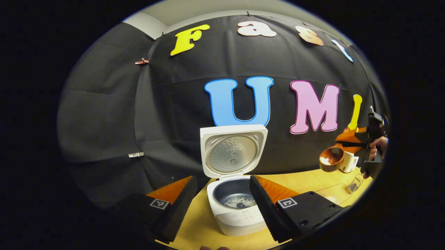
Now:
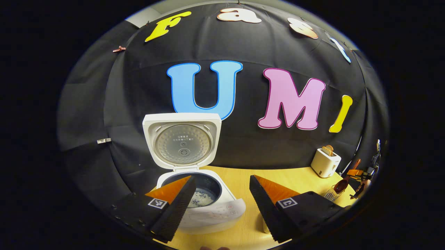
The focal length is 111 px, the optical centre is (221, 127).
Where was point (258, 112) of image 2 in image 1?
[288, 120]
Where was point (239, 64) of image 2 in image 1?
[270, 79]
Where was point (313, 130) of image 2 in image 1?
[334, 130]
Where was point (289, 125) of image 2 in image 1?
[315, 128]
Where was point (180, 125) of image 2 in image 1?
[234, 136]
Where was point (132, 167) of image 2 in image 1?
[165, 180]
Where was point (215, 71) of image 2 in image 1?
[251, 87]
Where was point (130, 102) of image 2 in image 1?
[163, 116]
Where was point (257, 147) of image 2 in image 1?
[290, 152]
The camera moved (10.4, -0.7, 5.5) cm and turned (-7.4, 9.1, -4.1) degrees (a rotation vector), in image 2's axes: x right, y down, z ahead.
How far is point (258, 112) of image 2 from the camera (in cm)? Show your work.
Same point in image 1: (288, 120)
Lens distortion: too large to triangulate
Depth ≈ 45.8 cm
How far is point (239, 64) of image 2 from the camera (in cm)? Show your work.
Same point in image 1: (270, 79)
Lens distortion: too large to triangulate
Depth ≈ 37.8 cm
